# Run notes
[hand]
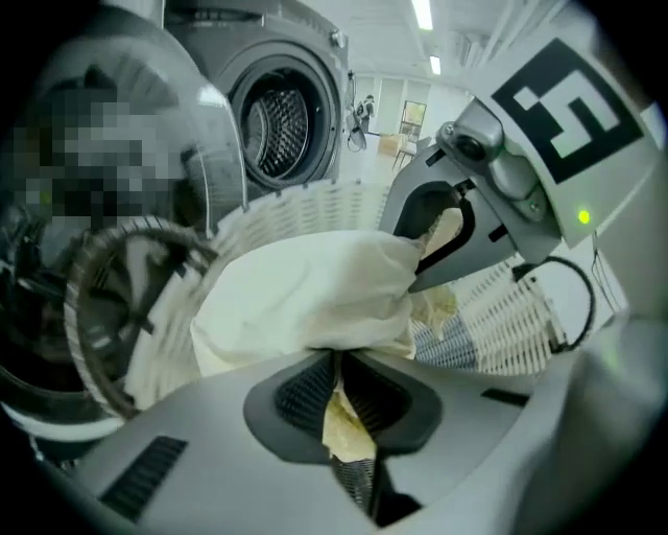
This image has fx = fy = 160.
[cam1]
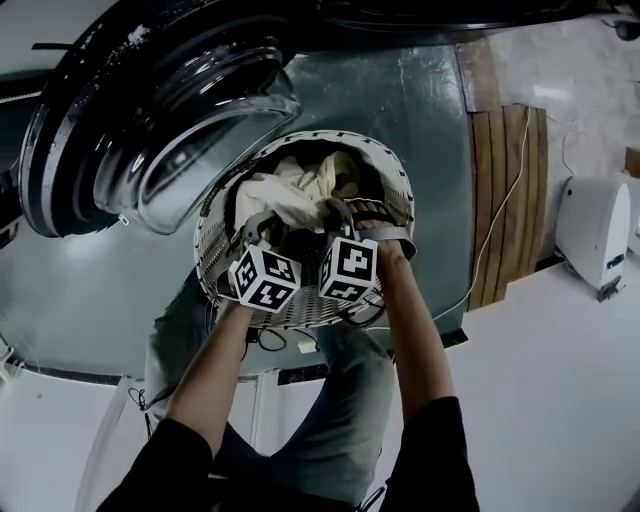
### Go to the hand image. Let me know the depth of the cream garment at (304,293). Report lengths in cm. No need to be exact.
I'd estimate 11cm.

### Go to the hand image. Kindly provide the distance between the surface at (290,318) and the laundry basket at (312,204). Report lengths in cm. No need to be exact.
About 16cm, straight-line.

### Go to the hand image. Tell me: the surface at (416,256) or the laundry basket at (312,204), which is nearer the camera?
The surface at (416,256), I think.

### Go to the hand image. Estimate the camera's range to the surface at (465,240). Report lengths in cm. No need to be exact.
8cm from the camera.

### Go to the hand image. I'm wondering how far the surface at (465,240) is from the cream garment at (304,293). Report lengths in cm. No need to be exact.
Somewhere around 11cm.

